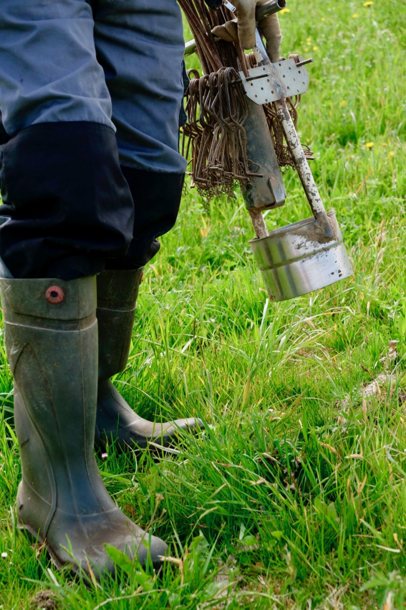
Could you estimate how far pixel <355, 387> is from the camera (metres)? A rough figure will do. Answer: Depth: 1.6 meters.
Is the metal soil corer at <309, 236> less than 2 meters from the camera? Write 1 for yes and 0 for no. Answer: 1
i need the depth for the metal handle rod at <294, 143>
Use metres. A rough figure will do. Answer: Its depth is about 1.6 meters.
